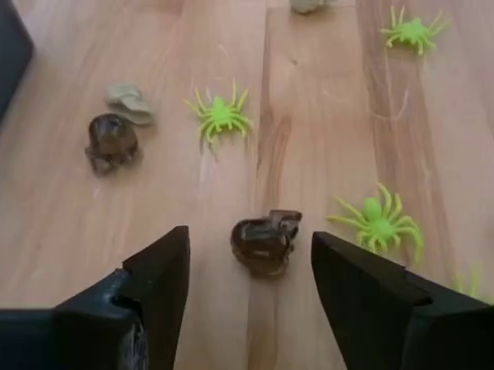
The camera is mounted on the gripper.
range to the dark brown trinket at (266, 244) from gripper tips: 0.8cm
